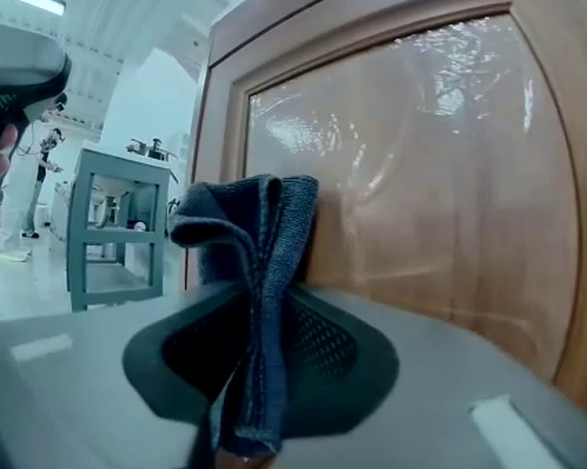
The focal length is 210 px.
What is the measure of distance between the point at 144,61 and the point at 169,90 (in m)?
1.274

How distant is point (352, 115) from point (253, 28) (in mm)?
128

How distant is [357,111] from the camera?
9.6 centimetres

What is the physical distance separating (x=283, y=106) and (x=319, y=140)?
0.121 ft

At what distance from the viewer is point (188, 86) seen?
3440mm

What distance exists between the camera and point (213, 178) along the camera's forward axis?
0.477 ft

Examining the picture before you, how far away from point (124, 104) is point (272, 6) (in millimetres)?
3566

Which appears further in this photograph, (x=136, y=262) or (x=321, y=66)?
(x=136, y=262)

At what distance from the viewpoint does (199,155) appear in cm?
15.4

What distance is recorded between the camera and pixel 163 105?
9.581ft

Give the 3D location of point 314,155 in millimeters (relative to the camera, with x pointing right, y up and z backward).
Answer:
(13, 45, -113)

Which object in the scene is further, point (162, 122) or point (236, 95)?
point (162, 122)

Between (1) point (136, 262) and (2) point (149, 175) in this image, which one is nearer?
(2) point (149, 175)

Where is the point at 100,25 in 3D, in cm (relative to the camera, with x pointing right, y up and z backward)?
(-253.2, 257.4, -111.4)

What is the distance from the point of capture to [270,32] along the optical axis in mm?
110

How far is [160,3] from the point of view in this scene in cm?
107.4

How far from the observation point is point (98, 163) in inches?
22.42

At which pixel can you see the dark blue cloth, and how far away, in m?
(256, 247), 0.099 m
